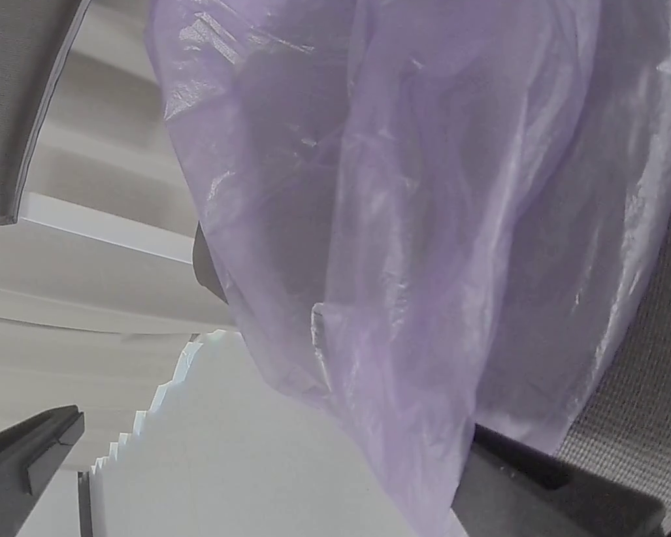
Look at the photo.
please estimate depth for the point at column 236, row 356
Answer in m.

It's 0.975 m away.

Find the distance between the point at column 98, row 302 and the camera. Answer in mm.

Around 613 mm.

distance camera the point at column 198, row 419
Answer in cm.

Roughly 104.4 cm.

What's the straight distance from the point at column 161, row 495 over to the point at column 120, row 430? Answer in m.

About 0.519 m apart.

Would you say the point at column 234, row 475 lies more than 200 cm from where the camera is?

No

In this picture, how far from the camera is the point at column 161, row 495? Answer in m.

About 1.111 m.

